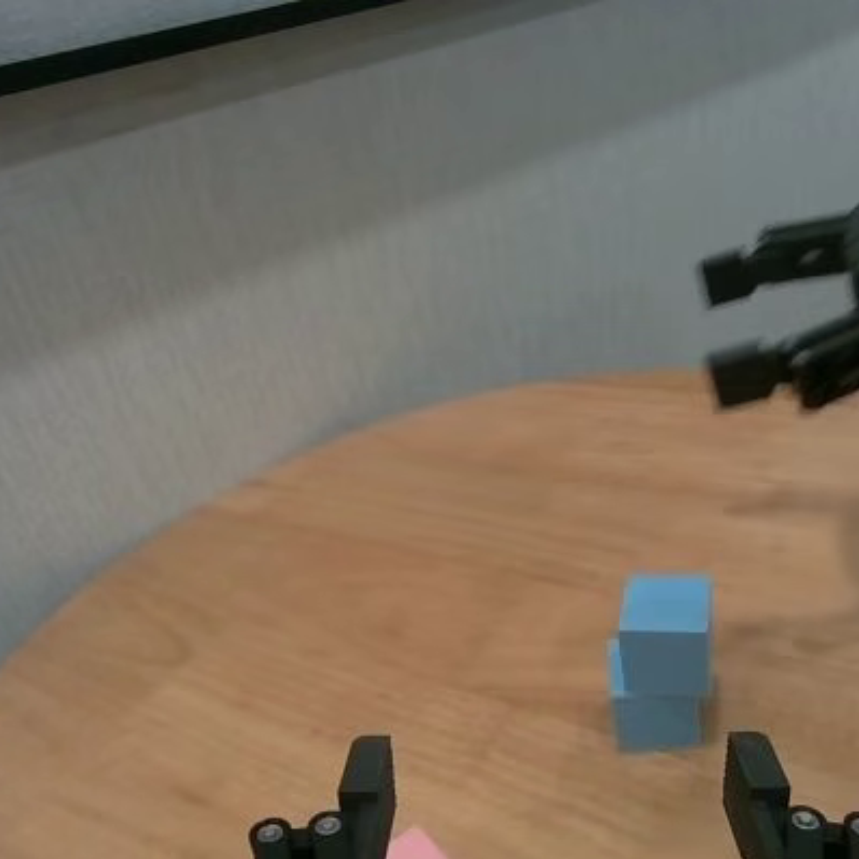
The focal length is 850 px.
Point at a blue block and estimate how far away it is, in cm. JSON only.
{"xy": [667, 609], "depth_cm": 28.8}
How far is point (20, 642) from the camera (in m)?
0.44
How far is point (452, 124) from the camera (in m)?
0.58
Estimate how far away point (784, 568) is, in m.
0.39
